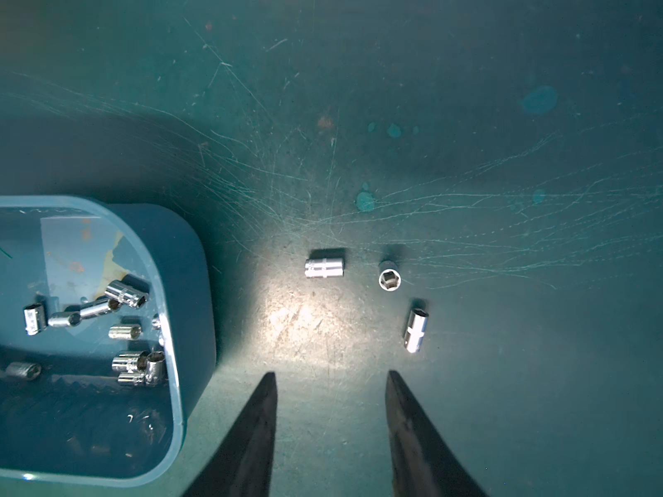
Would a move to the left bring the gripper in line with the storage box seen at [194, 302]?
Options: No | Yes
Yes
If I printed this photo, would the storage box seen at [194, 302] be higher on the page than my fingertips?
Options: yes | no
yes
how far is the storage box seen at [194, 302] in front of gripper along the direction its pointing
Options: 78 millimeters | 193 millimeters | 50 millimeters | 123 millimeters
78 millimeters
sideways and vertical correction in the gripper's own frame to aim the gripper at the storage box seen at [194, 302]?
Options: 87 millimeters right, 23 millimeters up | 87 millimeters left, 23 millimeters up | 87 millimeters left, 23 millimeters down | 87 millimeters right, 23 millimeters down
87 millimeters left, 23 millimeters down
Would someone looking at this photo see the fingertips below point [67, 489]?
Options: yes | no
no
